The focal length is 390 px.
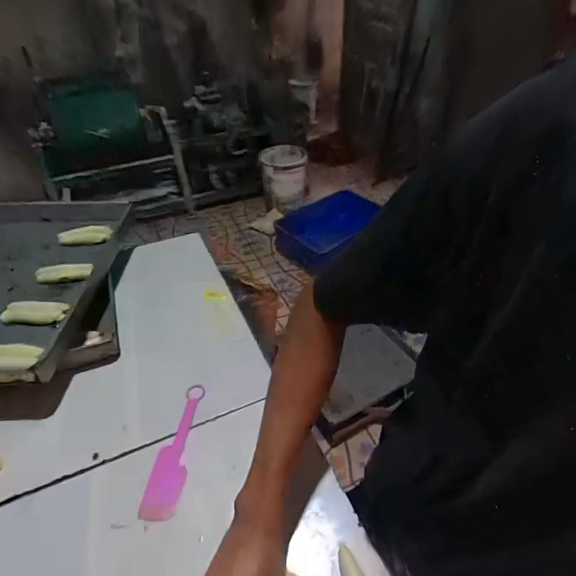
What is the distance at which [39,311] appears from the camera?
0.629 meters

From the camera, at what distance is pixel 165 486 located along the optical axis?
1.596 ft

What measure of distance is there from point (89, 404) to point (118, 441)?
9.8 cm

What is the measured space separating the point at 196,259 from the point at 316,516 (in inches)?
26.80

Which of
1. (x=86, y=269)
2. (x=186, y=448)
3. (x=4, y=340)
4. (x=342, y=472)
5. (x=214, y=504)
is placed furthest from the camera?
(x=342, y=472)

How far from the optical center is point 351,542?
1.425 feet

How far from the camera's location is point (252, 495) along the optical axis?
395mm

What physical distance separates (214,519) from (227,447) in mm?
84

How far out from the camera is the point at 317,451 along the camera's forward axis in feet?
1.646

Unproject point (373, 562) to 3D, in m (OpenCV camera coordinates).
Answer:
(0.092, 0.296, 0.416)

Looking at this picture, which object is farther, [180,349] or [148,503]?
[180,349]

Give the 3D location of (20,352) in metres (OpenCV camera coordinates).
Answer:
(-0.397, 0.096, 0.574)

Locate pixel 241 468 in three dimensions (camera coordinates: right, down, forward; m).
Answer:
(-0.060, 0.230, 0.495)

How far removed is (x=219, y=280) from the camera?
40.51 inches

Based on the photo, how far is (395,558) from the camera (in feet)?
1.376

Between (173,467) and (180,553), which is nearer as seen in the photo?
(180,553)

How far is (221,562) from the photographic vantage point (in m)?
0.369

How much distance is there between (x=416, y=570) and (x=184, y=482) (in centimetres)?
28.3

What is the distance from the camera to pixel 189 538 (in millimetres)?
448

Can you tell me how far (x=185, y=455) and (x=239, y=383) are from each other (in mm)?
293

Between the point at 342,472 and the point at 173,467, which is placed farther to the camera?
the point at 342,472

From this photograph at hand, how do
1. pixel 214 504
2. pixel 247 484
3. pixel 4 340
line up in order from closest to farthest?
pixel 247 484 < pixel 214 504 < pixel 4 340

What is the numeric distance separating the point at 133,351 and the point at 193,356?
110mm
